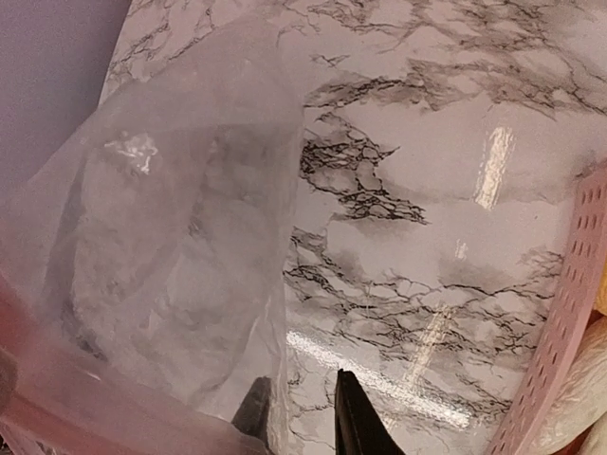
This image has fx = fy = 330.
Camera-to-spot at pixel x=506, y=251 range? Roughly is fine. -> 188 mm.
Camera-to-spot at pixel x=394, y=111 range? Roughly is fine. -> 227 mm.
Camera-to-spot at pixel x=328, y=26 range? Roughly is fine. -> 251 mm.
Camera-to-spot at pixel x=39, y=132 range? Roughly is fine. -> 445 mm.
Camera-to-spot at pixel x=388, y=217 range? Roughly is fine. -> 232 mm.
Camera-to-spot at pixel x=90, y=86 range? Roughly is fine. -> 496 mm.
